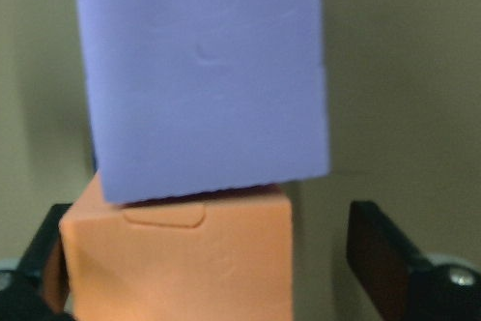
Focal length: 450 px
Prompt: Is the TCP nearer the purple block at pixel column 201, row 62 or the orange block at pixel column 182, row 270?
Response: orange block

